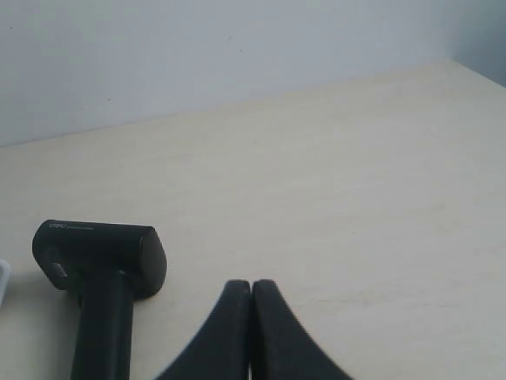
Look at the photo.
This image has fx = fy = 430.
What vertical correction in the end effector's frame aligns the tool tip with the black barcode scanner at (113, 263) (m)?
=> 0.095 metres down
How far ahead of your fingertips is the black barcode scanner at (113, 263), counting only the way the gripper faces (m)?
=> 0.195 metres
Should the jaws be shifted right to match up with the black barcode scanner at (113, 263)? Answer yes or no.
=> no
